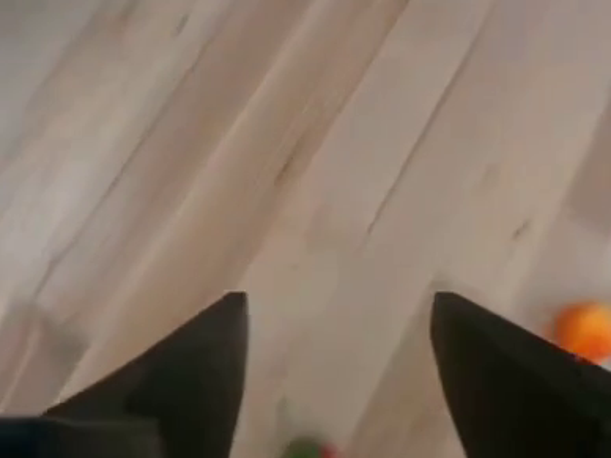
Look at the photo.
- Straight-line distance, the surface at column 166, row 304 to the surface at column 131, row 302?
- Approximately 1.6 cm.
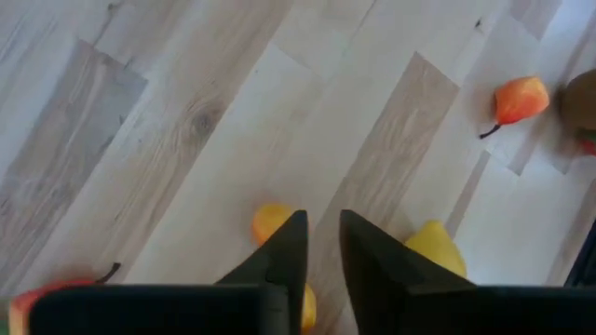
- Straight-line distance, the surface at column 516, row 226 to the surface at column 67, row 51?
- Approximately 33.3 cm.
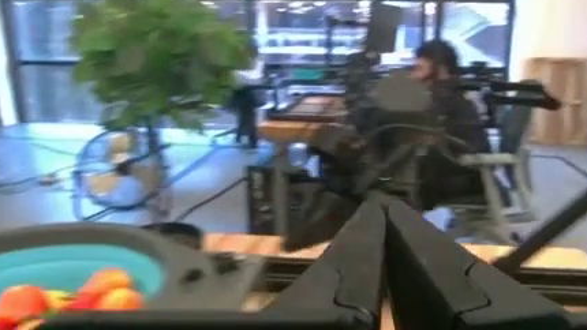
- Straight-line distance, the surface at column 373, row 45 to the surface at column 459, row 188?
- Approximately 126.9 cm.
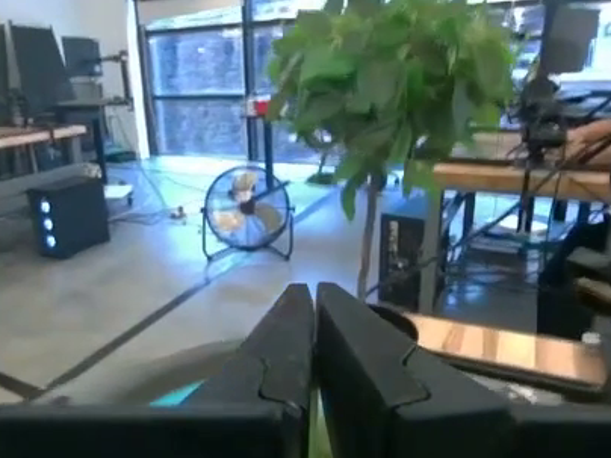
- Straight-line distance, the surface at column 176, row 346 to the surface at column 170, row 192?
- Approximately 248.6 cm.
